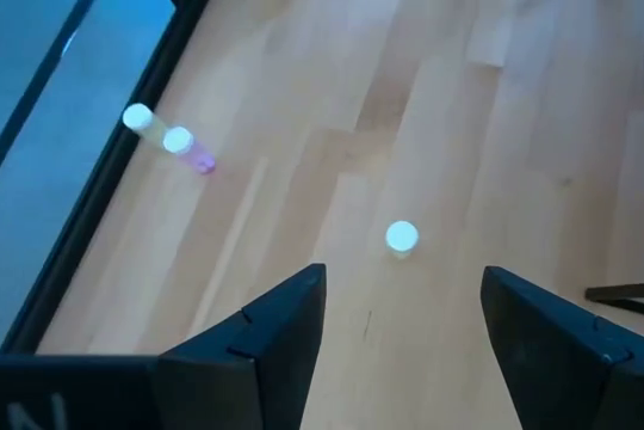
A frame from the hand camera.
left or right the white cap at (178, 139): left
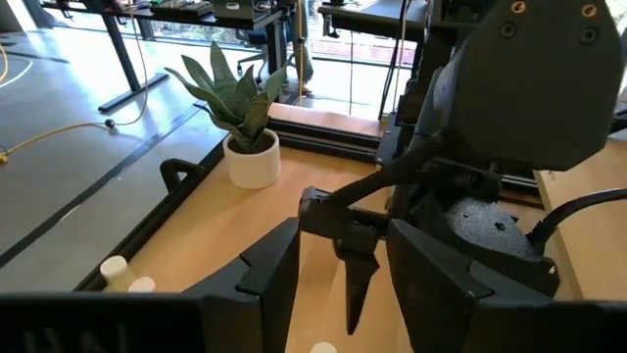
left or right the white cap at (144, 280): left
